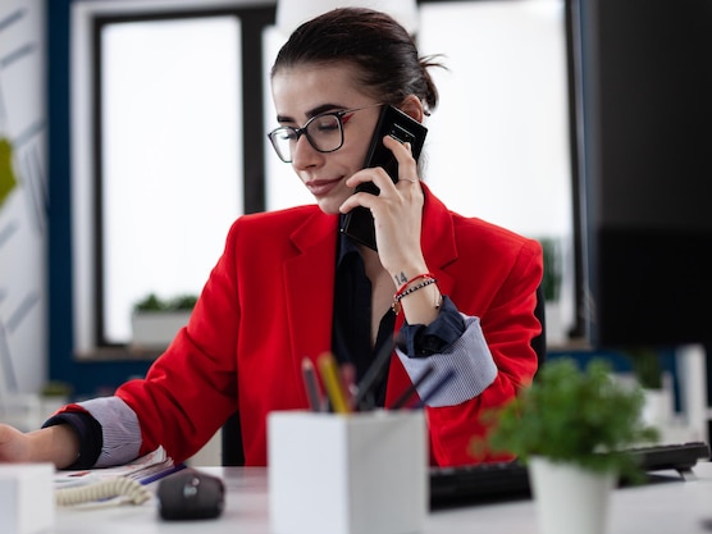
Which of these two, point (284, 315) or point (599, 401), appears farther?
point (284, 315)

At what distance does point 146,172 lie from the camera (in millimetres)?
4451

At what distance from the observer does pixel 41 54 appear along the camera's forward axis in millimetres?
4366

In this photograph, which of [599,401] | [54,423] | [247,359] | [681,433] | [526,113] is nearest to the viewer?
[599,401]

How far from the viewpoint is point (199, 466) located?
146 cm

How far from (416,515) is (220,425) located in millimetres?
850

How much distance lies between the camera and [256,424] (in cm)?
148

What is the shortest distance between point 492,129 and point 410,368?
10.7 feet

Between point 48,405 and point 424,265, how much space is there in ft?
9.66

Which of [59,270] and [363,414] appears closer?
[363,414]

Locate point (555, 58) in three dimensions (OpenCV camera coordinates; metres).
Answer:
(0.88, -0.92, 4.26)

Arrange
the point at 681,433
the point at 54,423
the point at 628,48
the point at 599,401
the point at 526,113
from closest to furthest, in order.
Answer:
the point at 599,401 < the point at 628,48 < the point at 54,423 < the point at 681,433 < the point at 526,113

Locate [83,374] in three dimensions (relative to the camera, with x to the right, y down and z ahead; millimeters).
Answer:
(-1220, 482, 4328)

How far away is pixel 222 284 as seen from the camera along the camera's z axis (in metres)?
1.56

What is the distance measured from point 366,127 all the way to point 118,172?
3.19 meters

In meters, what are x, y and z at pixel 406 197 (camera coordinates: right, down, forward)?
(0.07, -0.10, 1.39)

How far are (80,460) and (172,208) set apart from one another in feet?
10.6

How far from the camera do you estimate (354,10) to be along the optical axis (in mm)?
1584

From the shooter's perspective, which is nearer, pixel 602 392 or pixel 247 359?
pixel 602 392

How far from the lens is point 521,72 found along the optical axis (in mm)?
4263

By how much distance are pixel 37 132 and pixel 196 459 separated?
2.94 metres

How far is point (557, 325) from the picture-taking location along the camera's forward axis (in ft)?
13.2

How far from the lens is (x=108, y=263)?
4.48m
